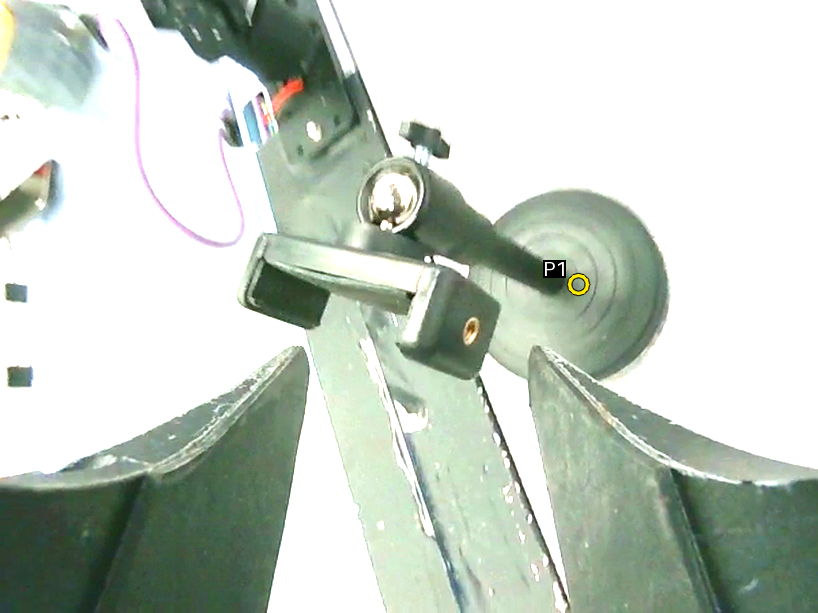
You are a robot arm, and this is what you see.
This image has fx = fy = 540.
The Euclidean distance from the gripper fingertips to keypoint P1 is 16.6 centimetres.
